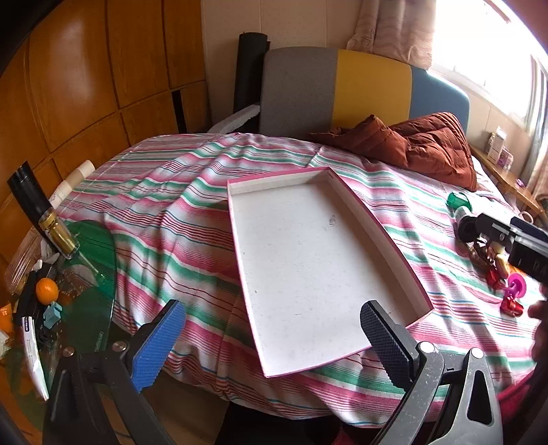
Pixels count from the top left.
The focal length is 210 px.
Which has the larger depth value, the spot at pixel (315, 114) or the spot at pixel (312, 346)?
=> The spot at pixel (315, 114)
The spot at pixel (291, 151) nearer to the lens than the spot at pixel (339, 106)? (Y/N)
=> Y
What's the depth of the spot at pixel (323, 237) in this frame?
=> Around 11.1 inches
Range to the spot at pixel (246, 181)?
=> Around 13.6 inches
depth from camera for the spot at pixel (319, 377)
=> Around 6.4 inches
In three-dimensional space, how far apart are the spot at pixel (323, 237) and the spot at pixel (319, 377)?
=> Around 7.1 inches
